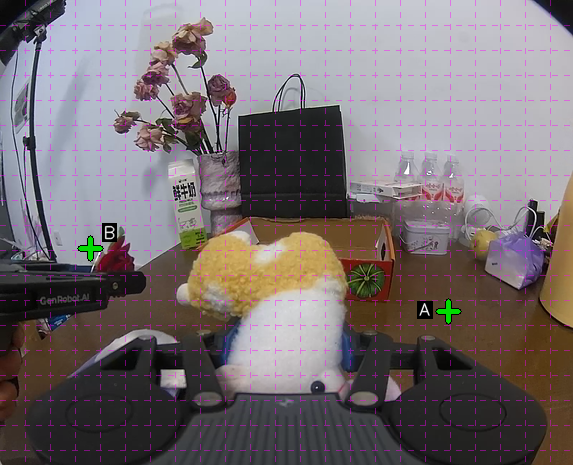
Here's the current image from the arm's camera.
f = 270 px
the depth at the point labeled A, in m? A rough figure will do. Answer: approximately 0.34 m
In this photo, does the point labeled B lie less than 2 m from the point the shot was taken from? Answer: yes
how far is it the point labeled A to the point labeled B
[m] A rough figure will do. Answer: approximately 1.45 m
